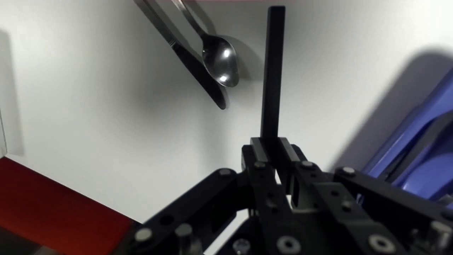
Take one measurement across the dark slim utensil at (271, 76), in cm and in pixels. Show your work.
Actual size: about 1.1 cm
Opposite edges: (264, 76), (281, 77)
Size in pixels = sqrt((281 - 264)^2 + (77 - 76)^2) = 17 px
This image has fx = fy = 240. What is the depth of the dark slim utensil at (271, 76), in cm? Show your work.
Distance = focal length * actual size / size in pixels = 240 * 1.1 / 17 = 15.5 cm
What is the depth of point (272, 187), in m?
0.102
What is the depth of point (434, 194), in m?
0.291
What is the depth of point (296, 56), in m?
0.262
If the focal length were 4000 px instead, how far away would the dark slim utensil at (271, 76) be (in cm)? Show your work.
Distance = focal length * actual size / size in pixels = 4000 * 1.1 / 17 = 258.8 cm
